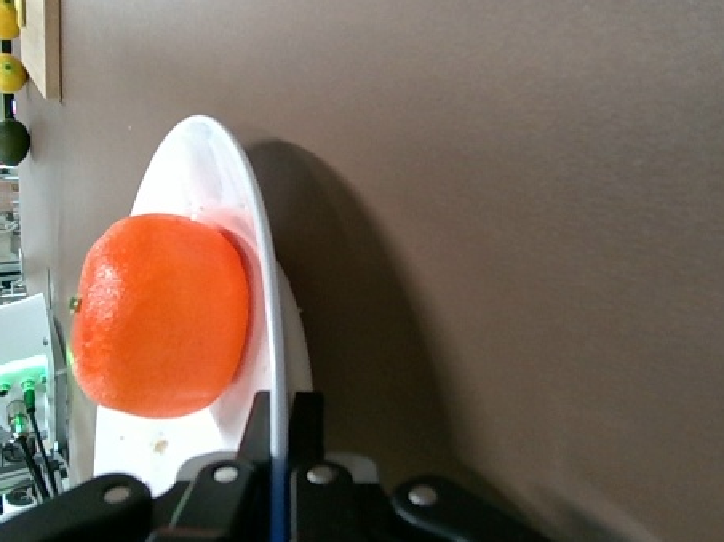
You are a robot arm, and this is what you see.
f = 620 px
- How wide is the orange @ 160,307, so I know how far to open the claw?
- 5.5cm
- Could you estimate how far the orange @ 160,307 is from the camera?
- 18.8cm
